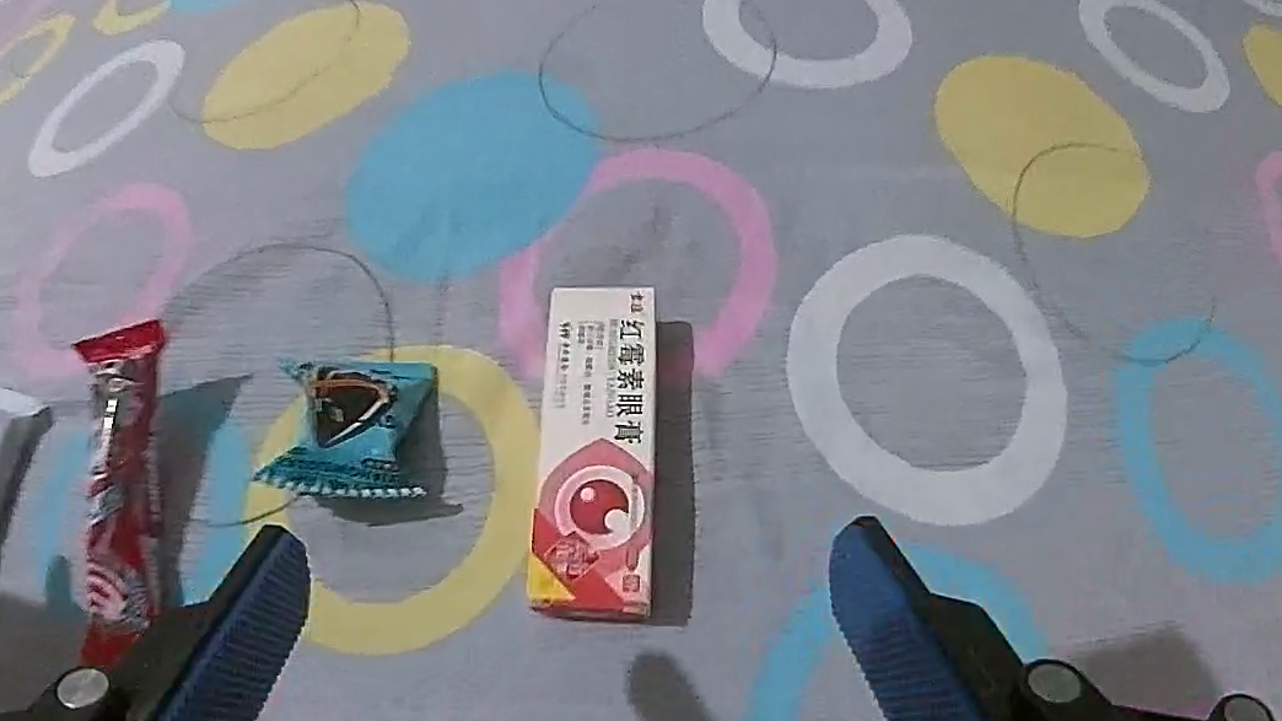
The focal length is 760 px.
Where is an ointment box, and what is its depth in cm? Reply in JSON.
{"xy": [599, 374], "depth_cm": 22.3}
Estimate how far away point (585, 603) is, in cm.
19.0
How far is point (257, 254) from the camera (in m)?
0.288
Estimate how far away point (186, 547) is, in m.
0.227
